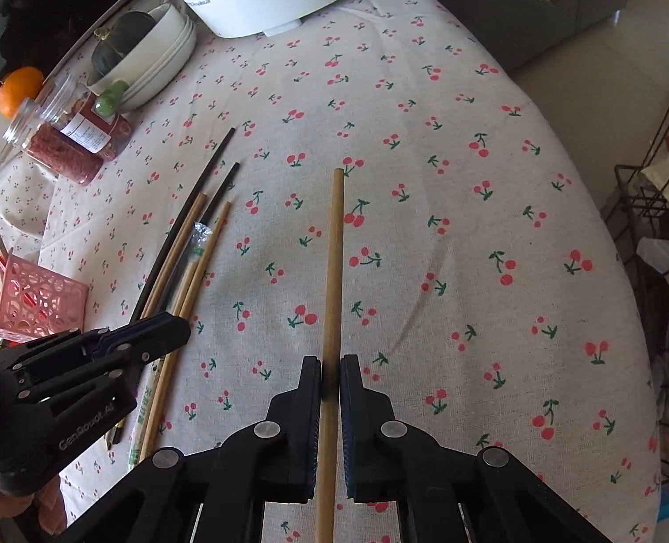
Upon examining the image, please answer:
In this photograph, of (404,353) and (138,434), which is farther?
(138,434)

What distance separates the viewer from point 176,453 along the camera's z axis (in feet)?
0.21

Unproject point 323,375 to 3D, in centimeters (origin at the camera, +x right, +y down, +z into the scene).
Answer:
(-0.4, 3.9, 11.7)

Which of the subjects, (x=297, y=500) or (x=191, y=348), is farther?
(x=191, y=348)

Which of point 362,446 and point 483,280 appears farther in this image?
point 483,280

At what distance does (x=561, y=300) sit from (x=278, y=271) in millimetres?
158

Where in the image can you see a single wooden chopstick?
[336, 254]

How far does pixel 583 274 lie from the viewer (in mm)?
130

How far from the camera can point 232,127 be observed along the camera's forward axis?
9.80 inches

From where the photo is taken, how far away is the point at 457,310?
152 millimetres

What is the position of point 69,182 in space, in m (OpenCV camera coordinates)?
(-0.401, -0.137, 0.360)

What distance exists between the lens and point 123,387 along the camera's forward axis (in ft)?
0.38

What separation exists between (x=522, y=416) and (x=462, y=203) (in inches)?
4.51

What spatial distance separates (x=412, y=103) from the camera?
0.652ft

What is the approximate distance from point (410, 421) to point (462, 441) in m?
0.03

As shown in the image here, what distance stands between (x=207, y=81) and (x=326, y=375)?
334 mm

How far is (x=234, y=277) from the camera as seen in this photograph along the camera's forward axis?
0.670 ft

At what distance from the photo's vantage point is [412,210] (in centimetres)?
17.7
